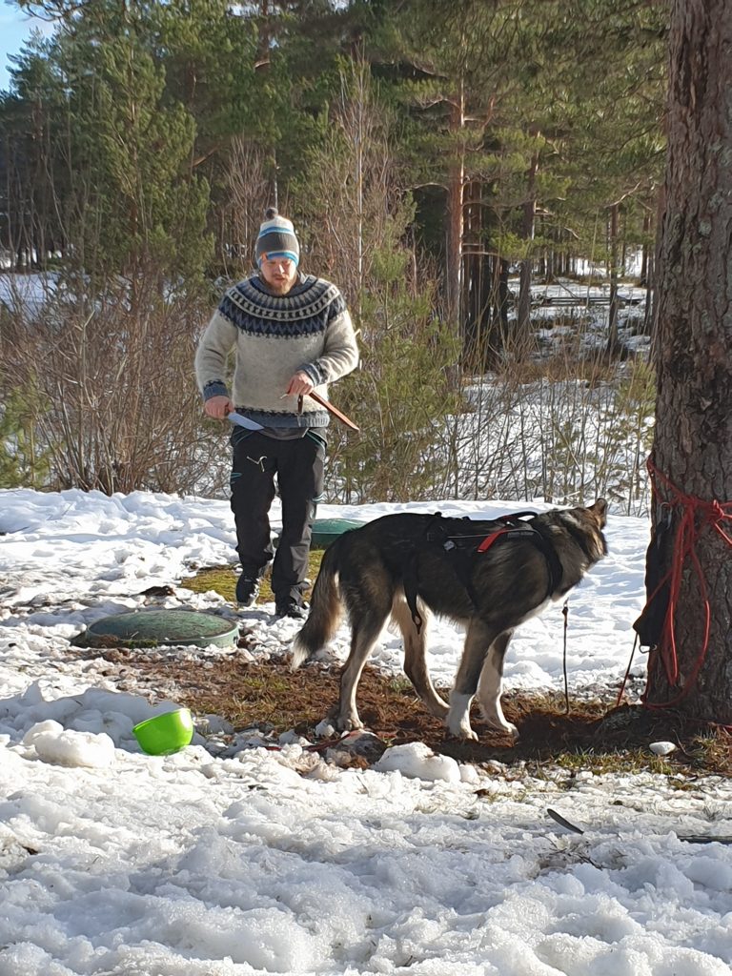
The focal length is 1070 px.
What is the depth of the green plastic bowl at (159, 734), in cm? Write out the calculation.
Edge pixels: (137, 743), (193, 723)
True size: about 24.3 cm
Size in the image = sqrt((193 - 137)^2 + (743 - 723)^2) = 59 px
Depth = focal length * true size / size in the image = 1070 * 24.3 / 59 = 440.7 cm
